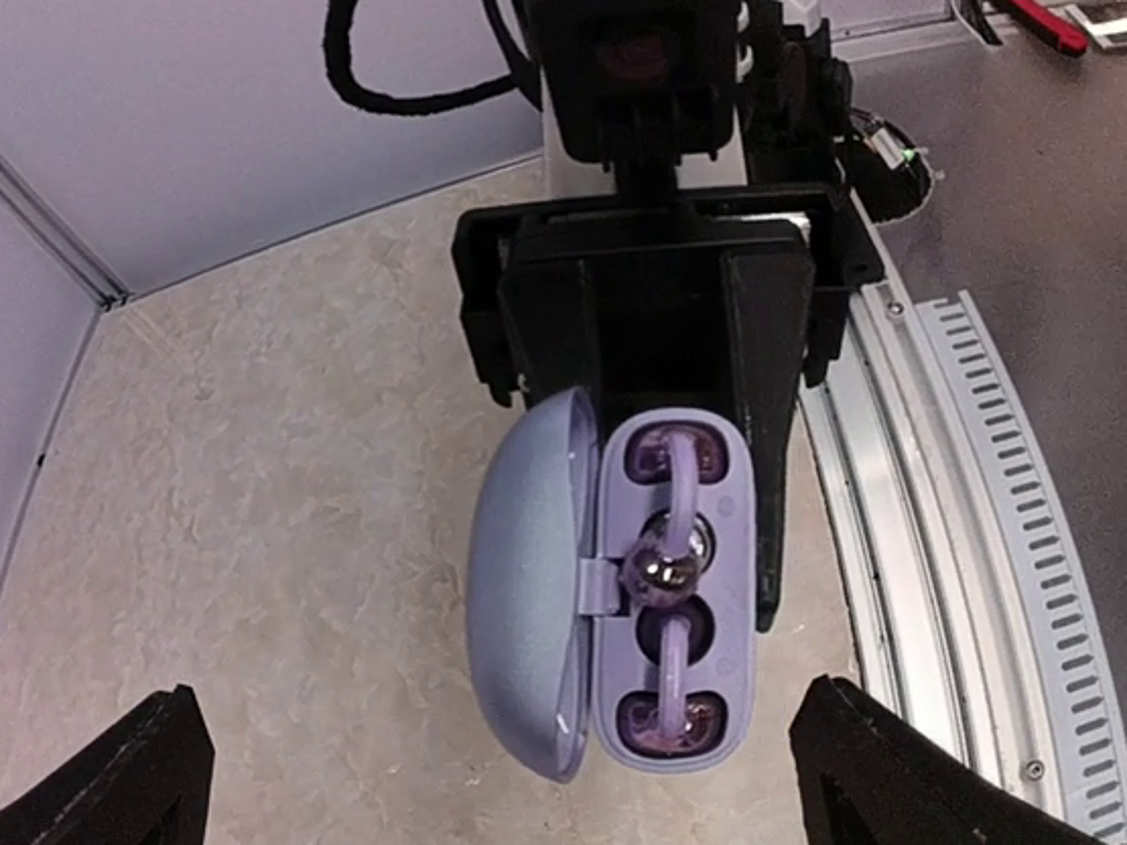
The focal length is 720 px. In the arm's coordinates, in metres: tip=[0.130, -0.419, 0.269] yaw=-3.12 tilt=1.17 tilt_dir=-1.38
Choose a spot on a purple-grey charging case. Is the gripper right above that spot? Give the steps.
Purple-grey charging case: pixel (557, 653)
Going straight down, the gripper lands at: (505, 737)
Gap right in the picture ≈ 0.009 m
Gap up in the picture ≈ 0.012 m
Picture right, in the arm's axes = (cos(yaw), sin(yaw)) = (cos(-3.12), sin(-3.12)) = (-1.000, -0.022)
Picture up, in the arm's axes = (-sin(yaw), cos(yaw)) = (0.022, -1.000)
Move = gap right × picture right + gap up × picture up = 0.009 × (-1.000, -0.022) + 0.012 × (0.022, -1.000) = (-0.009, -0.012) m
Target = tip + move = (0.130, -0.419) + (-0.009, -0.012) = (0.121, -0.431) m
Distance to move = √((-0.009)² + (-0.012)²) = 0.015 m
Lined up (within 0.02 m)? 0.015 < 0.02, so yes
